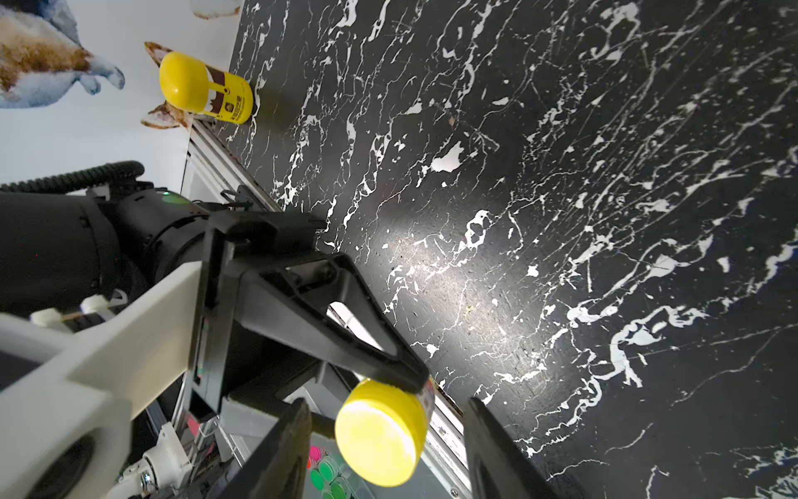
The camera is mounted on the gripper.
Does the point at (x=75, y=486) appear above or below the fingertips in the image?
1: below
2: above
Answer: 1
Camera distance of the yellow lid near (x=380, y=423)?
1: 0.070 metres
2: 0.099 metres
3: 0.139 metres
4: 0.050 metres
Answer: 2
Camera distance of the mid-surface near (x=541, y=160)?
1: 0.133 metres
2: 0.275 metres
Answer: 2
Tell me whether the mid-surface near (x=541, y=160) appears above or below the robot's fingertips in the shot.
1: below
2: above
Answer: 2
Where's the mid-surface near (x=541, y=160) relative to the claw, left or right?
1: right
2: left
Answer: 1
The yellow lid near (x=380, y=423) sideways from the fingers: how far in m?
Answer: left 0.003 metres
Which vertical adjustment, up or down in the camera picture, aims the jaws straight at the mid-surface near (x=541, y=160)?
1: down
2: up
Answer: 2
